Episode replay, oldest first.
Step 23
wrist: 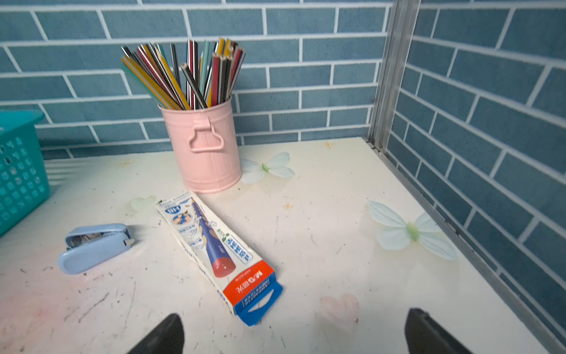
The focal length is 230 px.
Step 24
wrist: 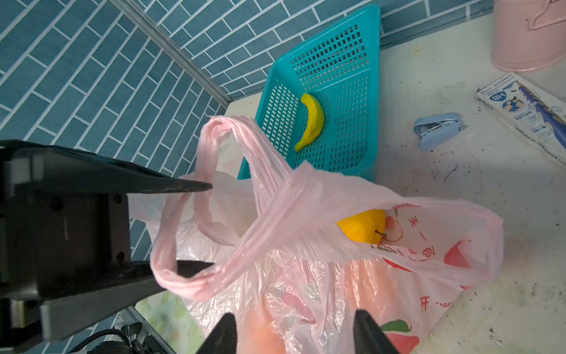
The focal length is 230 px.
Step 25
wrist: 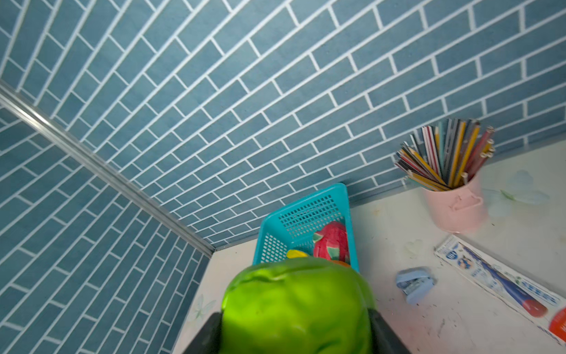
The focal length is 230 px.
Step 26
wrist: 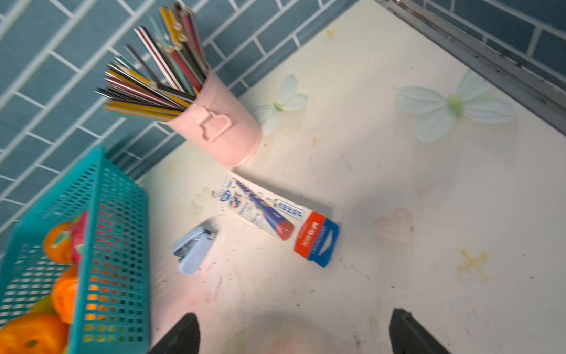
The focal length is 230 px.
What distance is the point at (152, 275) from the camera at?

Approx. 37.0 cm

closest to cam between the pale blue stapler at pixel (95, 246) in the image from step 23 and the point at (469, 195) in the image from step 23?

The pale blue stapler at pixel (95, 246) in the image from step 23

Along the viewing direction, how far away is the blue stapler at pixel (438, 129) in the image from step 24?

Approx. 34.5 cm

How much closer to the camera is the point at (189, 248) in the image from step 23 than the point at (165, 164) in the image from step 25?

47.6 cm

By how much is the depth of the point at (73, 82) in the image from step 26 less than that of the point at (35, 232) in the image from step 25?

21.0 cm

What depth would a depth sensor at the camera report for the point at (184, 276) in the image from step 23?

Approx. 24.0 cm

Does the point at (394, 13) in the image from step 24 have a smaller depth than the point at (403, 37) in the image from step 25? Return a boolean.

False

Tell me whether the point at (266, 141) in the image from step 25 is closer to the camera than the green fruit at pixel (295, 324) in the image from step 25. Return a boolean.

False

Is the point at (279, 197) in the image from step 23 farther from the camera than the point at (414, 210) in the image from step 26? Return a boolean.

True

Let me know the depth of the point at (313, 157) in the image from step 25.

Approx. 61.4 cm

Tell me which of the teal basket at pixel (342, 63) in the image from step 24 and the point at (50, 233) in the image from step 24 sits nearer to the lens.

The point at (50, 233) in the image from step 24

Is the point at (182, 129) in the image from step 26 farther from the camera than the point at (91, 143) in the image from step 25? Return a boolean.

False

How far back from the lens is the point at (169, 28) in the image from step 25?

Approx. 48.5 cm

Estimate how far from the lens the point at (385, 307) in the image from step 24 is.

Approx. 18.1 cm

